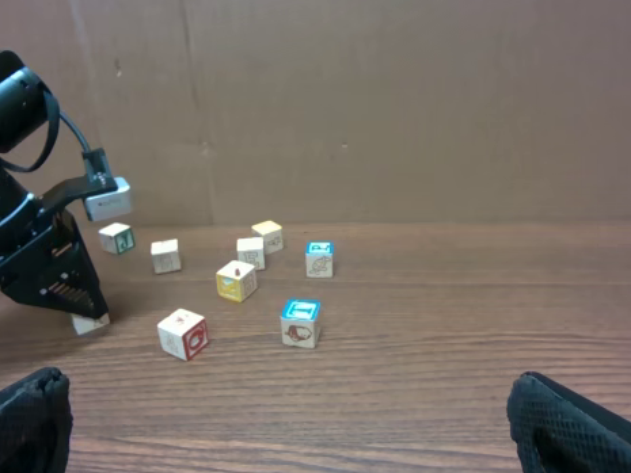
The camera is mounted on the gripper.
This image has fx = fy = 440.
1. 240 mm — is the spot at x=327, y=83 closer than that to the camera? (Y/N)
N.
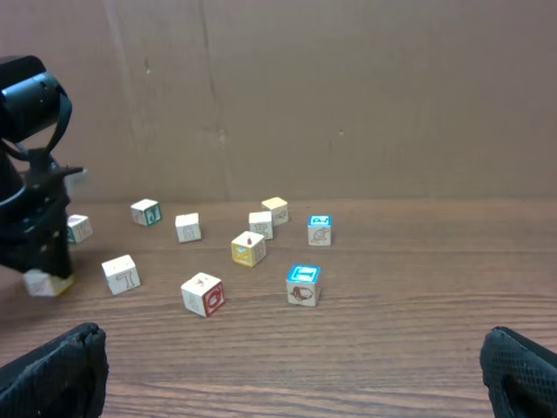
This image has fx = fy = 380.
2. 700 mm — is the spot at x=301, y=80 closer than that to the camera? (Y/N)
Y.
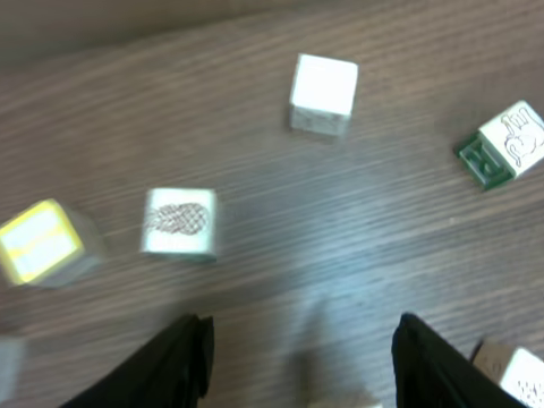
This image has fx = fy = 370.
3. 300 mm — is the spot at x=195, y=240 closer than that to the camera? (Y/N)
Y.
